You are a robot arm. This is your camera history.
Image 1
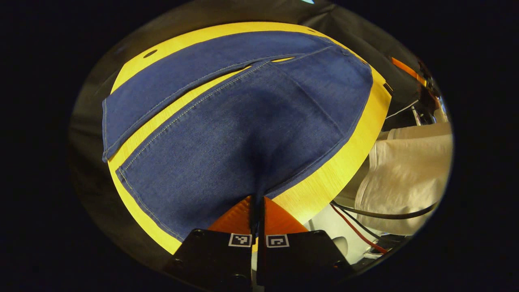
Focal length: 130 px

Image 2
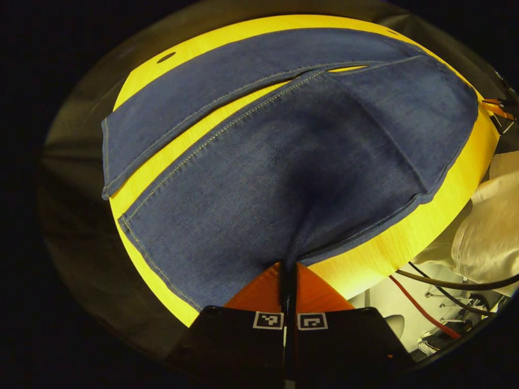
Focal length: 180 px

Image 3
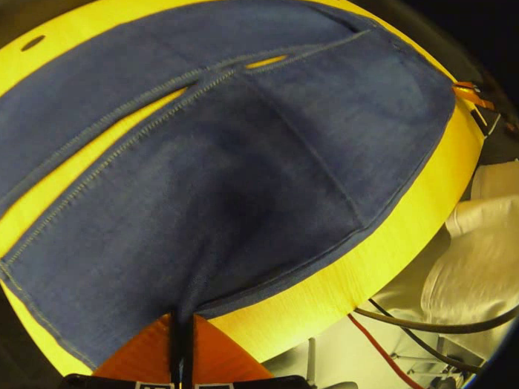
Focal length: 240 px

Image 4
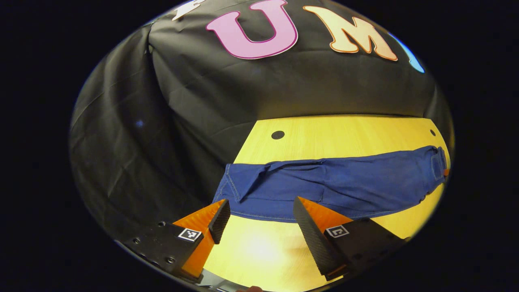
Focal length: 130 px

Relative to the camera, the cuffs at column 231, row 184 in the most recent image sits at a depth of 12.7 inches.
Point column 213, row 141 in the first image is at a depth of 5.4 inches.
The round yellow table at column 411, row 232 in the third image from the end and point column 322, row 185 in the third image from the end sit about 4.2 inches from each other.
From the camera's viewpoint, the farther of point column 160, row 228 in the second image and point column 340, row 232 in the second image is point column 160, row 228 in the second image.
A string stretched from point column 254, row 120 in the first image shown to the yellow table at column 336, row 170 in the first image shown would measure 5.2 inches.
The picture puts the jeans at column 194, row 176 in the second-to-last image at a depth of 6.6 inches.
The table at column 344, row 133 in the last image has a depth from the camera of 13.9 inches.
